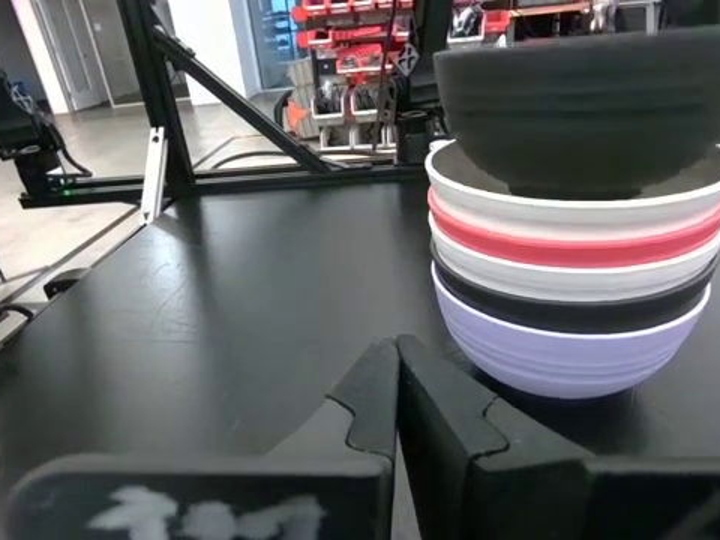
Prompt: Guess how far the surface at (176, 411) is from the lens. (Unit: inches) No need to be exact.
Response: It's 12 inches away.

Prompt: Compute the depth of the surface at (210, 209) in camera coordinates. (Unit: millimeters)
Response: 624 millimeters from the camera.

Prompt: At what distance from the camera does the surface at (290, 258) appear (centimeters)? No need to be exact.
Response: Maybe 47 centimeters.

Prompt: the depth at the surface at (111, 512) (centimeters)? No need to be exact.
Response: 3 centimeters or so.

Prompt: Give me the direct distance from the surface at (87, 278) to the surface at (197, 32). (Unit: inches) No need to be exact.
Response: Just about 197 inches.

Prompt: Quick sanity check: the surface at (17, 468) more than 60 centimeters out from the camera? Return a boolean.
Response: false

